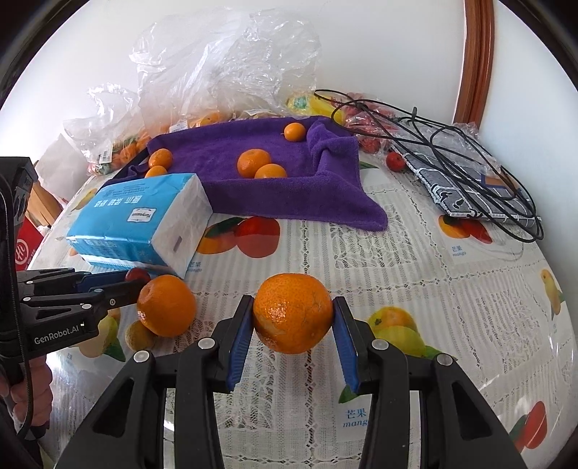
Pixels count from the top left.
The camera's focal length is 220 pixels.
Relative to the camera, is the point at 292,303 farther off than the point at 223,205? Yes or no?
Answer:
no
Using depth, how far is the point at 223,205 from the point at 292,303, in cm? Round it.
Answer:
15
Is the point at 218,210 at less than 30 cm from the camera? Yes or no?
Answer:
yes
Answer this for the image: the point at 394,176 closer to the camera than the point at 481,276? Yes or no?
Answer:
no
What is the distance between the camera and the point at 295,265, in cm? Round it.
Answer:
18
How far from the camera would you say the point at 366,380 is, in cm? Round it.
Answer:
6
